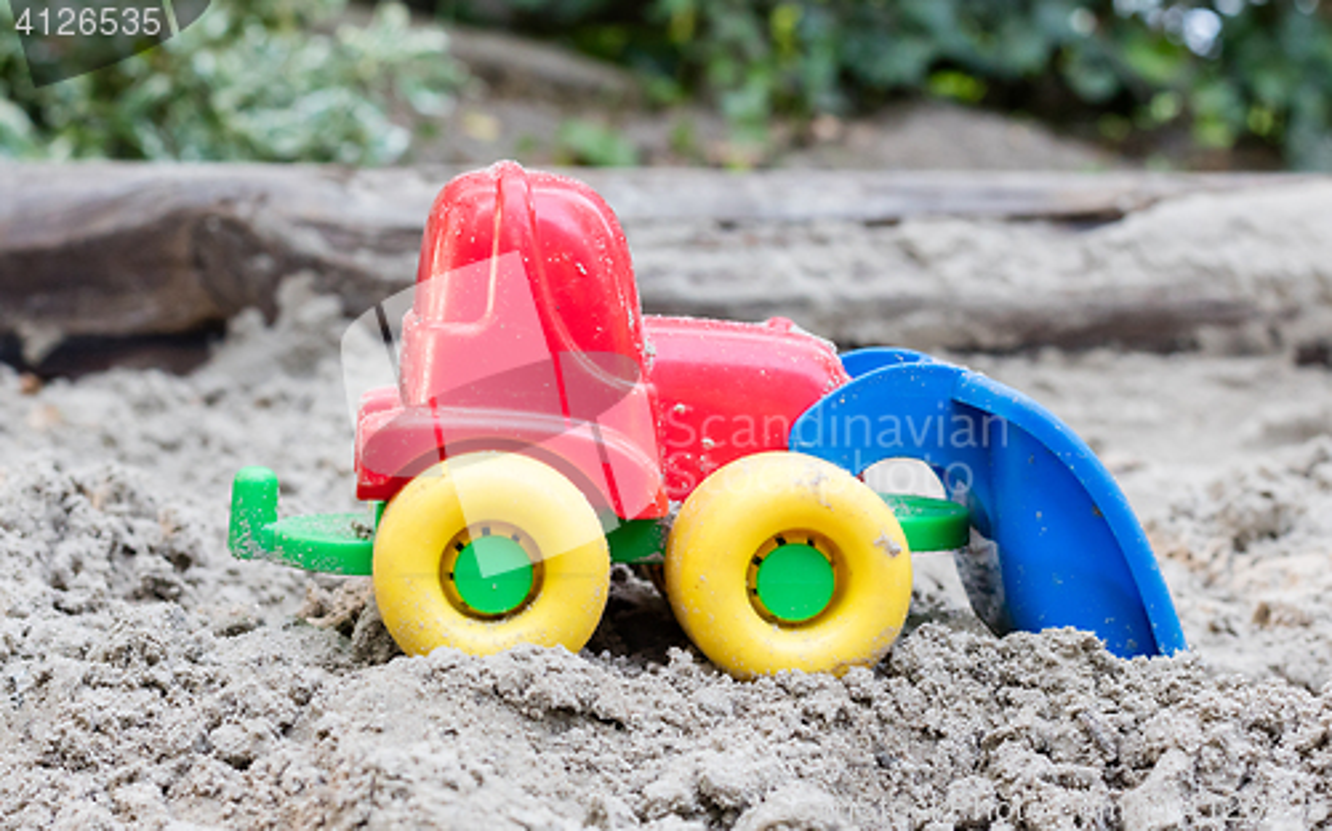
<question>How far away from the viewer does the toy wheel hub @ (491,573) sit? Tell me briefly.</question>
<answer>From where the picture was taken, the toy wheel hub @ (491,573) is about 49.7 centimeters away.</answer>
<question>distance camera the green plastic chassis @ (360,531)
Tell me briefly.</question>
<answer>The distance from the camera to the green plastic chassis @ (360,531) is 52.9 centimeters.</answer>
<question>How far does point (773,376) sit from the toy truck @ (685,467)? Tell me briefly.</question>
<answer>The 3D distance between the toy truck @ (685,467) and point (773,376) comes to 4.1 centimeters.</answer>
